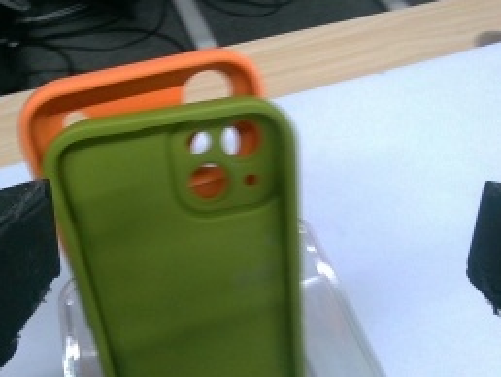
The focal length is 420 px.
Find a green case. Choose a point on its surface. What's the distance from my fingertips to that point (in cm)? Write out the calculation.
Where the fingertips would meet: at (261, 195), depth ≈ 11.4 cm
Green case: at (171, 177), depth ≈ 13.6 cm
Forward = object depth − fingertip depth = 13.6 − 11.4 = 2.2 cm
Right of the fingertips ≈ -2.7 cm
Down from the fingertips ≈ -0.4 cm
Straight-line distance = √(forward² + right² + down²) = √(2.2² + (-2.7)² + (-0.4)²) = 3.5 cm
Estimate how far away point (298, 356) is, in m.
0.17
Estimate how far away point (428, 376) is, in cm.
20.6
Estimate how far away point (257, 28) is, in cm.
153.3
